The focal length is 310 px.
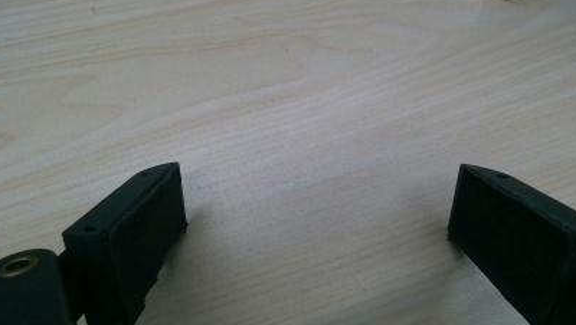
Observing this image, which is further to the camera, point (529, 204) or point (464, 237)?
point (464, 237)

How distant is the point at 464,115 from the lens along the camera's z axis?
0.12m

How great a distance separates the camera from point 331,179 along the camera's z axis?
110 millimetres

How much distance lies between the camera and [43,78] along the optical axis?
0.431ft

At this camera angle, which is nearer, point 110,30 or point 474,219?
point 474,219

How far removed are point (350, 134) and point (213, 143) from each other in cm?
5.1

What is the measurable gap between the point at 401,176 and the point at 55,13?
0.17 meters

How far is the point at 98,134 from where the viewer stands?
0.389 ft

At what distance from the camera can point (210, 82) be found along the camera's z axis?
0.426 ft

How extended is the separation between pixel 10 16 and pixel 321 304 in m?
0.19

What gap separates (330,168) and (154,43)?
9.8 centimetres

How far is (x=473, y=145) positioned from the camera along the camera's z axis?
0.12 meters

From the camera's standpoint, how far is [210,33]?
0.469 ft

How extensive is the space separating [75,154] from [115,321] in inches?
3.03

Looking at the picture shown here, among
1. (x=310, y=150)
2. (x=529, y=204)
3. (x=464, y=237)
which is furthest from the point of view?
(x=310, y=150)

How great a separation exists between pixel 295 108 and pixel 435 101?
56 mm

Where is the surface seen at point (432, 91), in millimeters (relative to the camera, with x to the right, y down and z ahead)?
(59, -29, 128)

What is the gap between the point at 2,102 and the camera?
0.13m

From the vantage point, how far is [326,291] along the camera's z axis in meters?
0.09

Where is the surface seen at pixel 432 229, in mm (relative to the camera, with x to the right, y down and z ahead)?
(47, 22, 102)

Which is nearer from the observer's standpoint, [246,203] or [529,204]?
[529,204]

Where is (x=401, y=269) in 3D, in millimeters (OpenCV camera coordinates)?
(35, 33, 96)

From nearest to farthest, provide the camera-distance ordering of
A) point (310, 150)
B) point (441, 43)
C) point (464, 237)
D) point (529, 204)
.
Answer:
point (529, 204) < point (464, 237) < point (310, 150) < point (441, 43)
